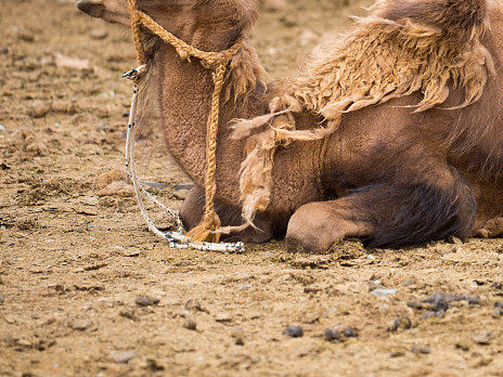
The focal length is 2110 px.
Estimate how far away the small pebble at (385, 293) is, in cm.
784.0
